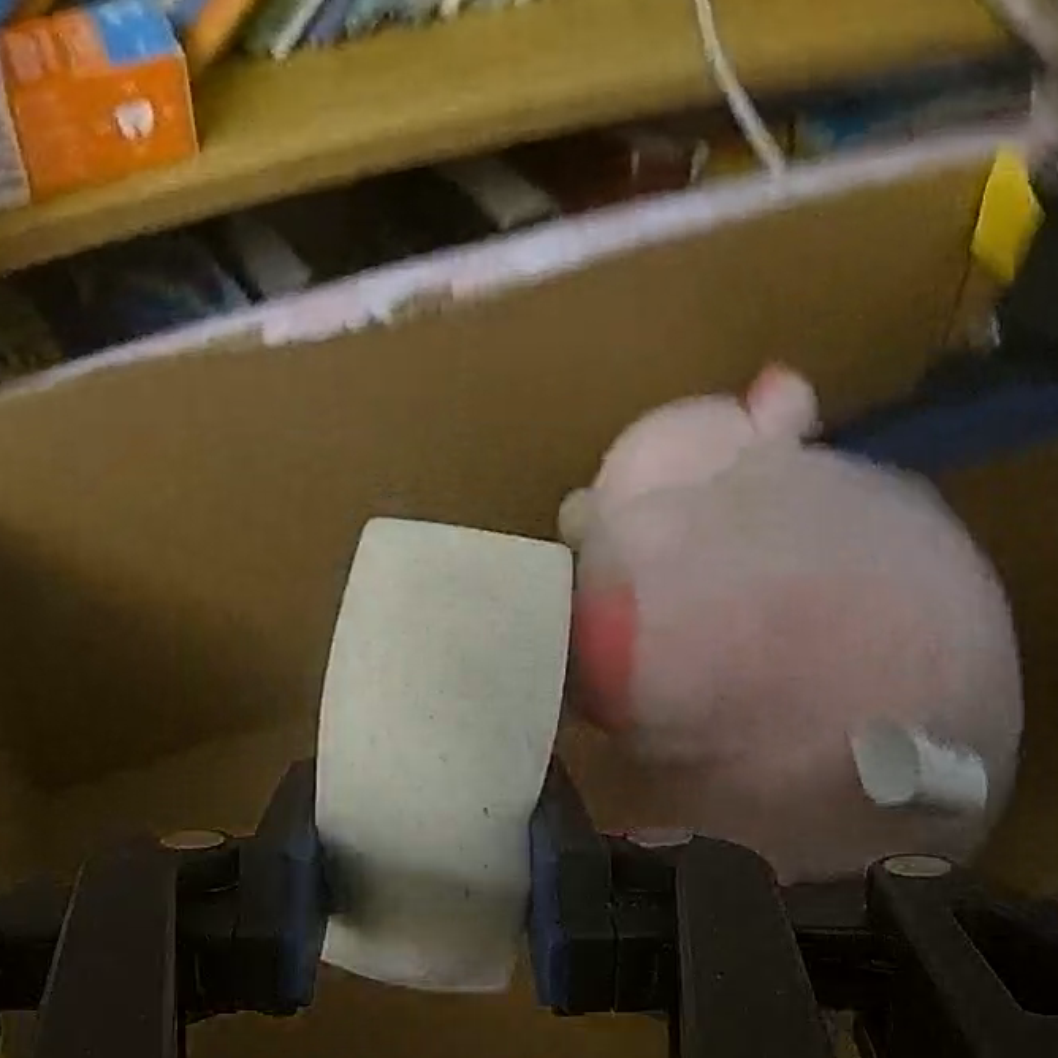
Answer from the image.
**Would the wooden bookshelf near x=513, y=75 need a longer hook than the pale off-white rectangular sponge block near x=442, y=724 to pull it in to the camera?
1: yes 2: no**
1

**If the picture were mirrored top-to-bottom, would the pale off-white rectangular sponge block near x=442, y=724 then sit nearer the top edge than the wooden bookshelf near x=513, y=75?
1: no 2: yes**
2

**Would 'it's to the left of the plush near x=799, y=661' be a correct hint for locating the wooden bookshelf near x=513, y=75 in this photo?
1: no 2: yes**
2

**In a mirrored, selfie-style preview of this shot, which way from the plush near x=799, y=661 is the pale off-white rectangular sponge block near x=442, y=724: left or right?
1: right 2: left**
1

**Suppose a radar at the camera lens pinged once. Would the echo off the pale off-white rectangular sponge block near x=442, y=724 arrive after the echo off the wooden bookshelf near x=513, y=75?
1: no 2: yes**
1

